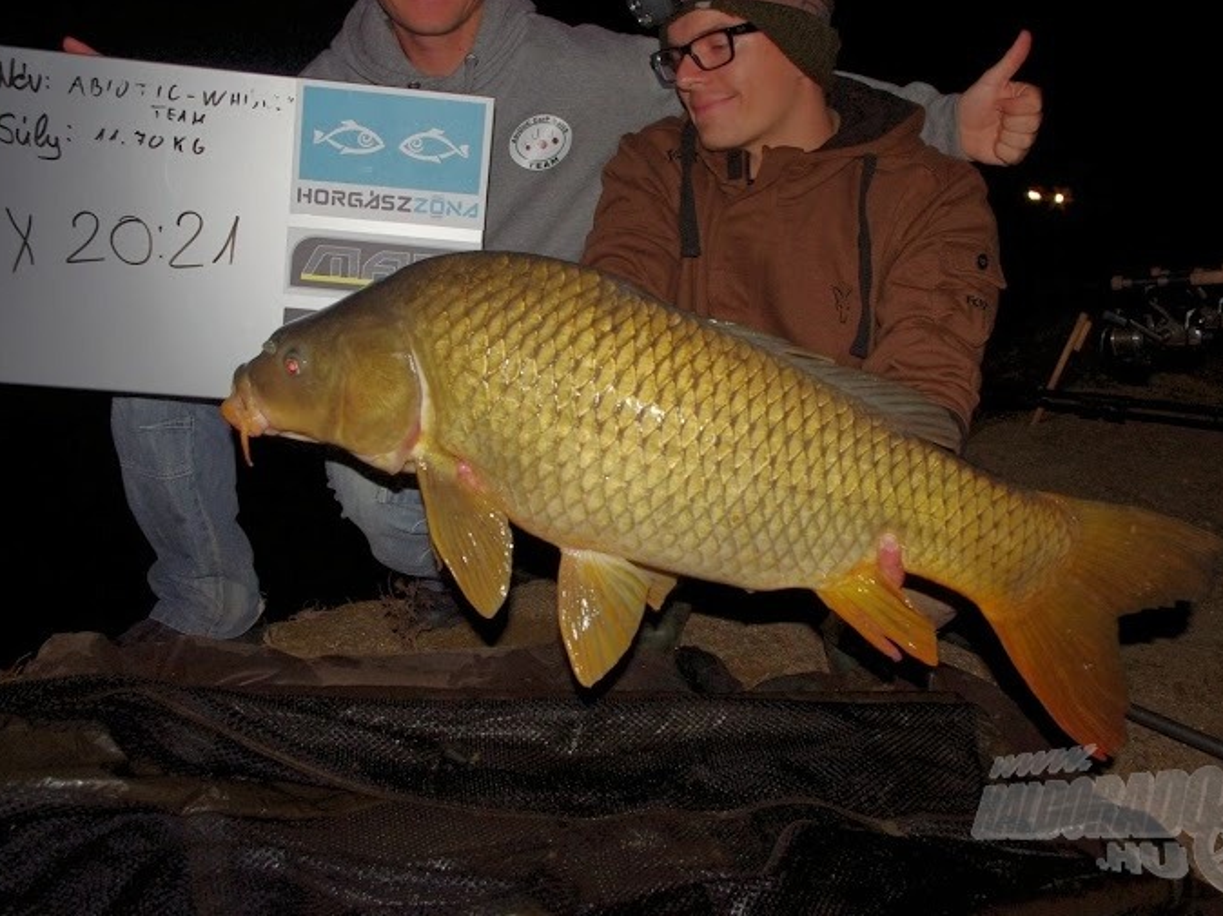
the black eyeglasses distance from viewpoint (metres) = 1.49
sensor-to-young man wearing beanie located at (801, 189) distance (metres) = 1.51
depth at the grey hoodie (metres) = 1.68
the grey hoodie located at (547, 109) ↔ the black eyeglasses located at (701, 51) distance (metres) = 0.27
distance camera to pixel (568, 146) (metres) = 1.68
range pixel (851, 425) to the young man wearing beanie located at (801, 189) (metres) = 0.43
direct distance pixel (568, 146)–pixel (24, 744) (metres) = 0.97
